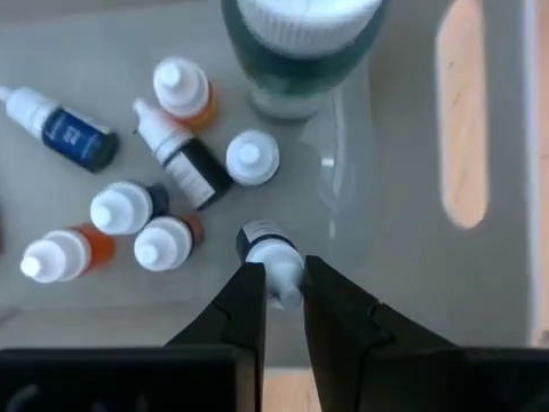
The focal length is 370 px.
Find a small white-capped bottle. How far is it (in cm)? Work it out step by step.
Location: (253, 153)
Edges: (253, 131), (253, 185)
Size in pixels = 185 - 131 = 54 px
True size ≈ 1.8 cm
Distance from the camera = focal length * true size / size in pixels = 370 * 1.8 / 54 = 12.3 cm
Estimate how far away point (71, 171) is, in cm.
15.5
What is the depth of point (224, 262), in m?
0.157
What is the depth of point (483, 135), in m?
0.153
